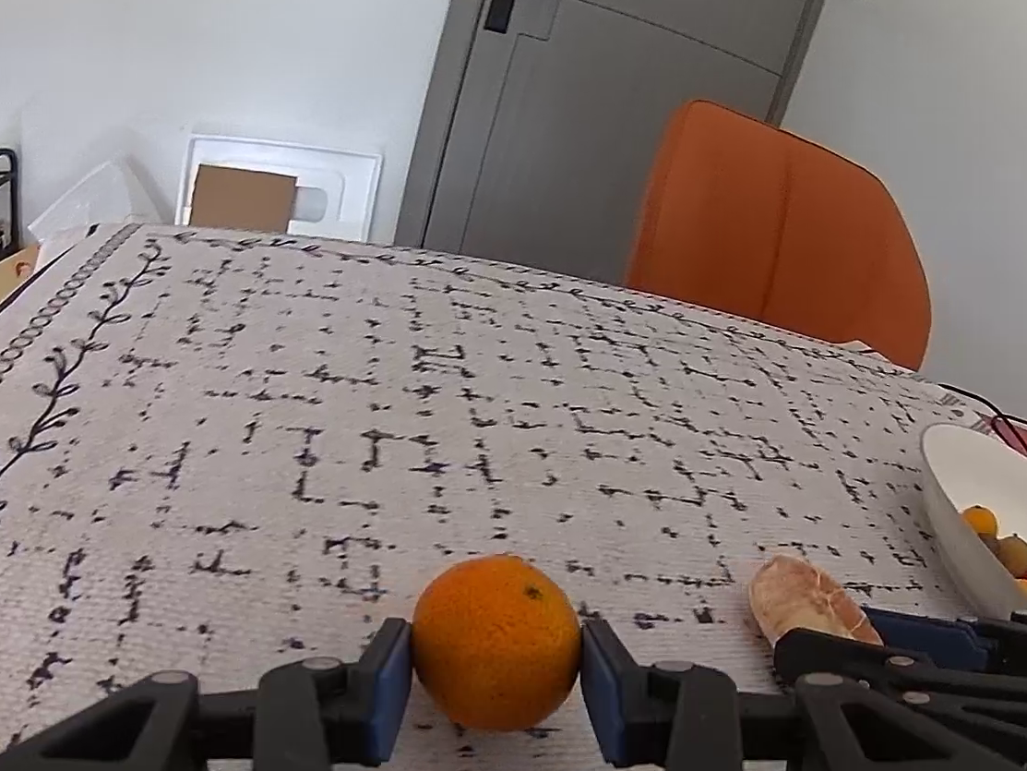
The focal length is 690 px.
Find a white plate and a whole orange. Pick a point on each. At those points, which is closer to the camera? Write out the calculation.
White plate: at (965, 466), depth ≈ 34.8 cm
Whole orange: at (494, 641), depth ≈ 13.8 cm
Compare the depths: 13.8 < 34.8
Closer: whole orange
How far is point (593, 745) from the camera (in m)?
0.176
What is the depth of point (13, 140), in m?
1.238
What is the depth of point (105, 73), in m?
1.213
